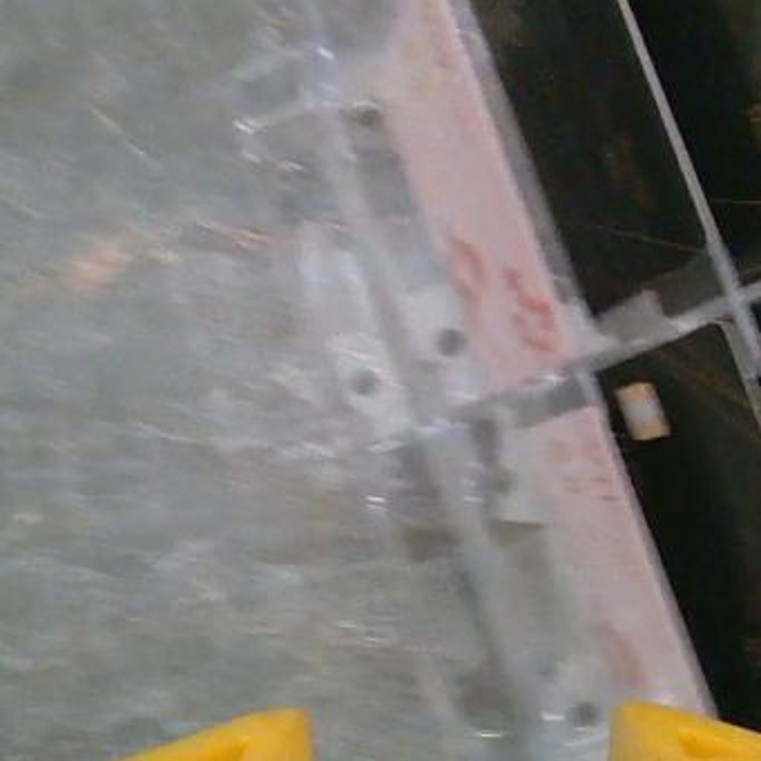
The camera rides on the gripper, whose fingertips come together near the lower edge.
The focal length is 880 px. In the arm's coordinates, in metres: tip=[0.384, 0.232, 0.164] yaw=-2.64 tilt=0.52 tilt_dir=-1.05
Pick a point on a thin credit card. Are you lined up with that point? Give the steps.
Thin credit card: pixel (686, 422)
Going straight down, the gripper lands at: (463, 580)
Gap right in the image ≈ 0.042 m
Gap up in the image ≈ 0.039 m
Image right, in the arm's axes = (cos(yaw), sin(yaw)) = (cos(-2.64), sin(-2.64)) = (-0.877, -0.481)
Image up, in the arm's axes = (-sin(yaw), cos(yaw)) = (0.481, -0.877)
Move = gap right * image right + gap up * image up = 0.042 * (-0.877, -0.481) + 0.039 * (0.481, -0.877) = (-0.018, -0.054) m
Goal = tip + move = (0.384, 0.232) + (-0.018, -0.054) = (0.366, 0.178) m
Distance to move = sqrt((-0.018)^2 + (-0.054)^2) = 0.057 m
Lined up (within 0.02 m)? 0.057 >= 0.02, so no
